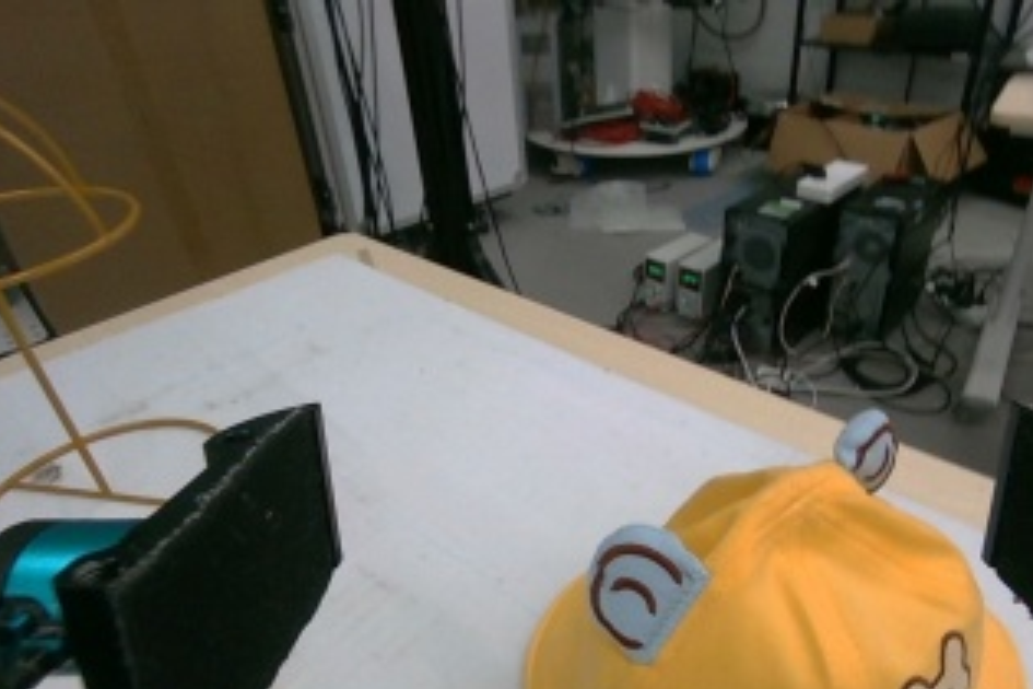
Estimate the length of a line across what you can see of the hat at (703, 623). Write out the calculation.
Actual span: about 22.1 cm
Edge pixels: (539, 623), (1001, 623)
Apparent span = 1001 - 539 = 462 px
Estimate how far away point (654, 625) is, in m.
0.237
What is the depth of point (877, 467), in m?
0.284
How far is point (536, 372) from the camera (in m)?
0.563
